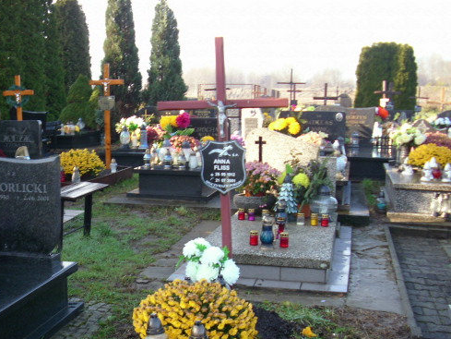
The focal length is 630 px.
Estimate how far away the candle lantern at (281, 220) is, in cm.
584.6
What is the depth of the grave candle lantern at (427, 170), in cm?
785.0
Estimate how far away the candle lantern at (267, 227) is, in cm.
509.5
